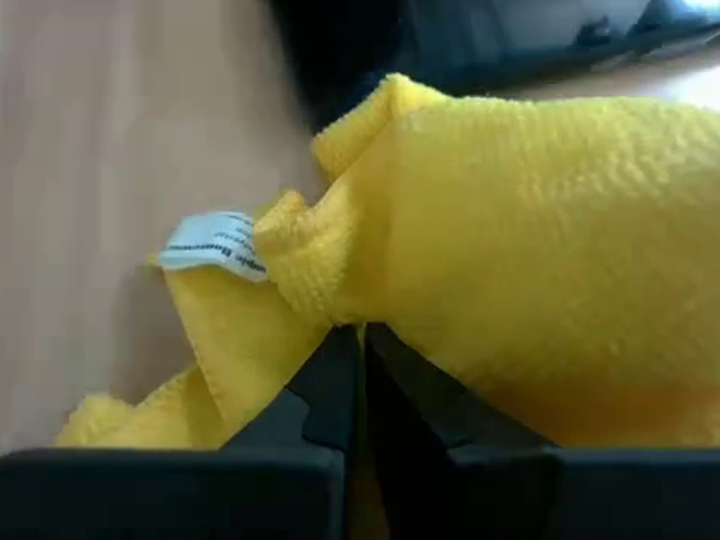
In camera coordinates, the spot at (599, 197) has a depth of 84mm.
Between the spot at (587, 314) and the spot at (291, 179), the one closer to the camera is the spot at (587, 314).
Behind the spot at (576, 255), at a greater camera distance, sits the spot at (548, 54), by 49mm.
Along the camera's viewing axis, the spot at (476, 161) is 93mm out.
